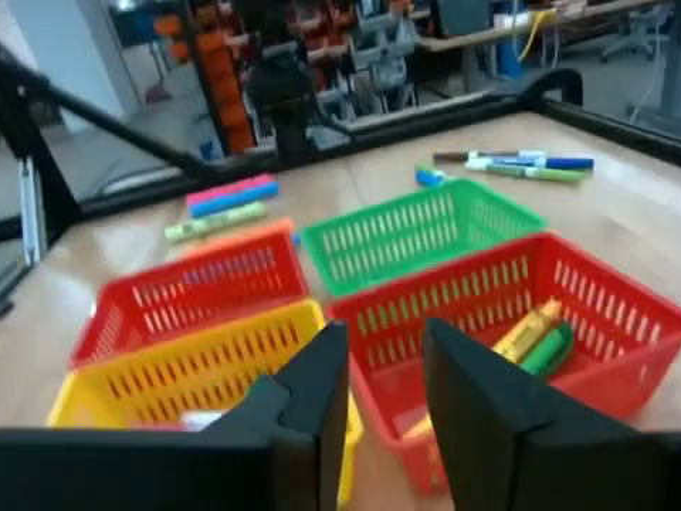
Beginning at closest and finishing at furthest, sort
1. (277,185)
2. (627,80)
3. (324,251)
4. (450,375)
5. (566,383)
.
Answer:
(450,375) < (566,383) < (324,251) < (277,185) < (627,80)

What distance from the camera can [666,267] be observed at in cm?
33.5

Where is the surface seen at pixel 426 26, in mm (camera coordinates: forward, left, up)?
(2104, -387, 1034)

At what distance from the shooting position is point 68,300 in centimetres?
48.4

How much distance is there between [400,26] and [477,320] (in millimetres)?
1994

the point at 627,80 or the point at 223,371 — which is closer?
the point at 223,371

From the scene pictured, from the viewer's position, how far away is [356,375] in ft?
0.729

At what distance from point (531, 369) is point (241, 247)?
0.234m

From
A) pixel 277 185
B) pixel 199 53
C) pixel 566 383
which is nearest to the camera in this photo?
pixel 566 383

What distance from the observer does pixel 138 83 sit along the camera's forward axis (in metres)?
4.039

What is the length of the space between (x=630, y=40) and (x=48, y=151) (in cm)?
437.9

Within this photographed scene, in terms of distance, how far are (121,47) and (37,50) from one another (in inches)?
27.08

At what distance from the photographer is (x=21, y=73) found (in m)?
0.579

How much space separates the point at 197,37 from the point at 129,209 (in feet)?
6.194

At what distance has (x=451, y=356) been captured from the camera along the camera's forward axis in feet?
0.276

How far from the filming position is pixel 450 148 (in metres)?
0.646

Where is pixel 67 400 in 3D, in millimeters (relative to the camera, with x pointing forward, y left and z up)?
(253, 152, -81)

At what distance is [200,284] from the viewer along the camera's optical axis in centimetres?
38.4

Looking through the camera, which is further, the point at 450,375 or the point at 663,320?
the point at 663,320

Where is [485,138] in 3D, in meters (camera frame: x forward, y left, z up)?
(0.652, -0.203, 0.163)

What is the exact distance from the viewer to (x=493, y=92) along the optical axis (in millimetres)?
762

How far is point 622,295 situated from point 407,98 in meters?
1.997

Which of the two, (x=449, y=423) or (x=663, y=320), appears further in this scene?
(x=663, y=320)
